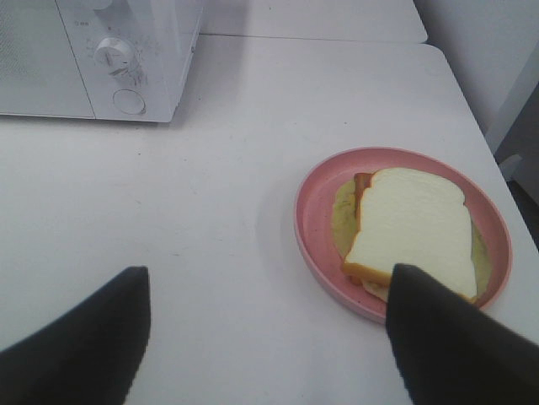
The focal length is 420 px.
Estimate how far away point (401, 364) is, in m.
0.11
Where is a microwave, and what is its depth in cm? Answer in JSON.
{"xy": [94, 59], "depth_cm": 45.8}
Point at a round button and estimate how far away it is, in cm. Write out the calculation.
Location: (128, 101)
Endpoints: (113, 102), (143, 102)
Apparent size = 143 - 113 = 30 px
Real size ≈ 3.6 cm
Depth = focal length · real size / apparent size = 420 · 3.6 / 30 = 50.4 cm
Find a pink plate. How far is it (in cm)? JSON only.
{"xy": [318, 187], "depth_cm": 45.7}
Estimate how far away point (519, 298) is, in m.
0.39
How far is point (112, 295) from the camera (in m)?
0.10
